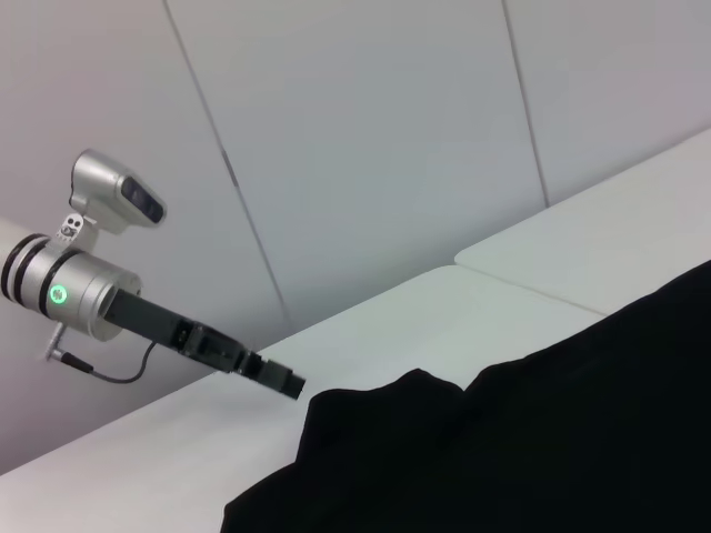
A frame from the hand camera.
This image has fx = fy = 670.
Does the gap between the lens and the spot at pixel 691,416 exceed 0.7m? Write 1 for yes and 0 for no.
0
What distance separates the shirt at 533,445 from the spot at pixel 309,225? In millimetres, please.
~440mm.
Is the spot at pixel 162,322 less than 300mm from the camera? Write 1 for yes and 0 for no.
0
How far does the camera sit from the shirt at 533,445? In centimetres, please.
~47.7cm.
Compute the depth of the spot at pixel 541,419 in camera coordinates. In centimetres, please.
~50.2cm.
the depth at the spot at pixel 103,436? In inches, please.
~28.4in.
